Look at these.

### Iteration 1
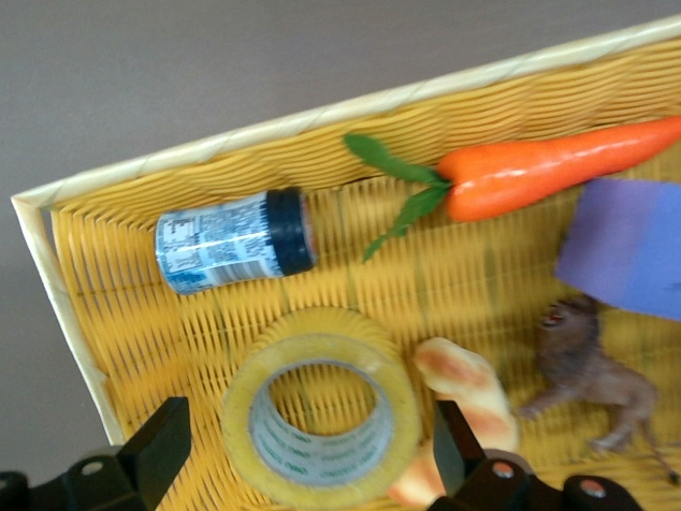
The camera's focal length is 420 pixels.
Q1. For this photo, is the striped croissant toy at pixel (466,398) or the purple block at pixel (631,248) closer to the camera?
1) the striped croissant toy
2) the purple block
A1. 2) the purple block

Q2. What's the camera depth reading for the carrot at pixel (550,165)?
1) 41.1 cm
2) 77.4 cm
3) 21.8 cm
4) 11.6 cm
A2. 3) 21.8 cm


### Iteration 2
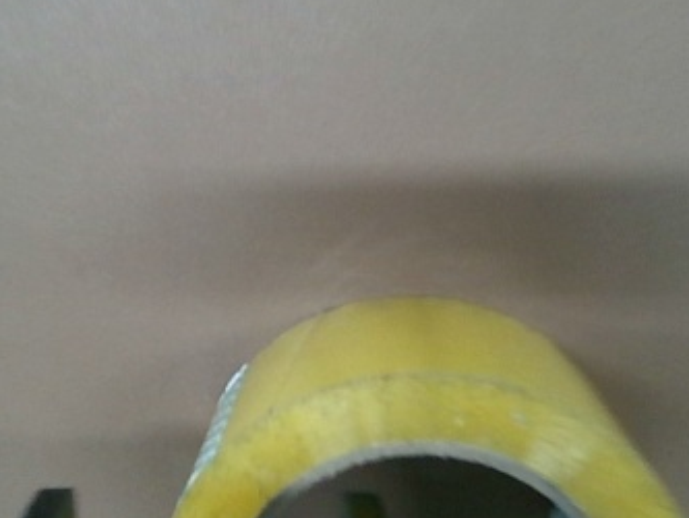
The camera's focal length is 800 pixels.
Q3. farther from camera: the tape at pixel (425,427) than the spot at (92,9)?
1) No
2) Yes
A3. 1) No

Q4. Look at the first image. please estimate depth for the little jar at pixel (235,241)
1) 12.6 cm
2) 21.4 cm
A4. 2) 21.4 cm

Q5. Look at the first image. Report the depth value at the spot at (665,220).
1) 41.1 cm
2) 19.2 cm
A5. 2) 19.2 cm

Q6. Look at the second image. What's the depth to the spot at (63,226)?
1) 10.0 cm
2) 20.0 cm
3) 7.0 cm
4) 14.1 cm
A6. 2) 20.0 cm

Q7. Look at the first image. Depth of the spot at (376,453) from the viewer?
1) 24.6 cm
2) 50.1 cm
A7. 1) 24.6 cm

